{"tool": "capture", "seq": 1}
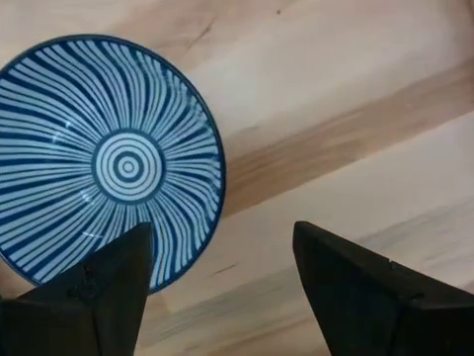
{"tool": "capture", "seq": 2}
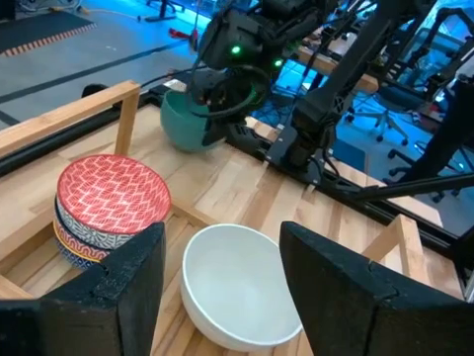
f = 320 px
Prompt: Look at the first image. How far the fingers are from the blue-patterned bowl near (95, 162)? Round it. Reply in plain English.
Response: Approximately 11 centimeters.

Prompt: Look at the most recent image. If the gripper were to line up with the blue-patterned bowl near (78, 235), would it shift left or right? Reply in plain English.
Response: I'm going with left.

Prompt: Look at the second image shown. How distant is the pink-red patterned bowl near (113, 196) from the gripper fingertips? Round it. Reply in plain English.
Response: The gap is 25 centimeters.

